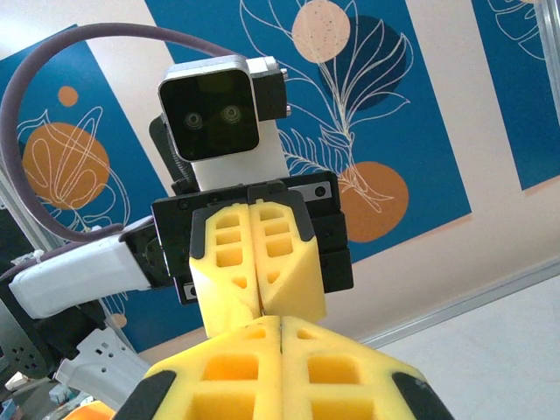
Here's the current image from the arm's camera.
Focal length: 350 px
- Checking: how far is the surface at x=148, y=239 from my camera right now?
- Approx. 28.2 centimetres.
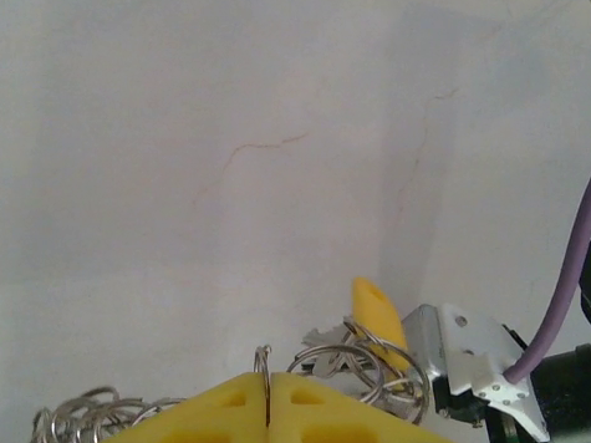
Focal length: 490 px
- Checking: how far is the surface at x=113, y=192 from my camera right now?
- Approx. 31.8 centimetres.
